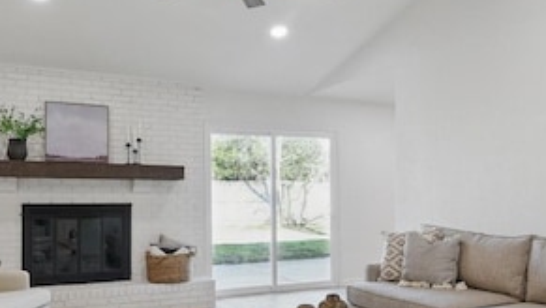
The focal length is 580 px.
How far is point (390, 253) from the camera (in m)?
4.51
